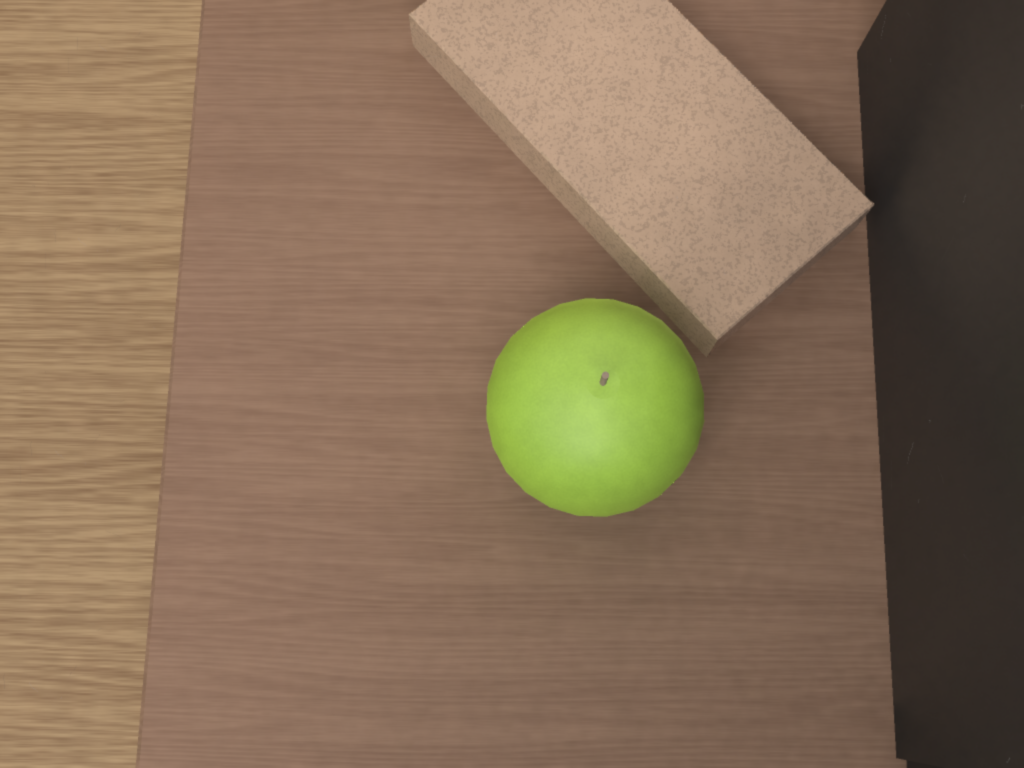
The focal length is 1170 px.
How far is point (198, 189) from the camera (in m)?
0.51
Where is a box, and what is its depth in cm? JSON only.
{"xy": [649, 147], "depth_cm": 48.9}
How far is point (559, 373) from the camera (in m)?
0.41
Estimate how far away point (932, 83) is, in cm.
43.5
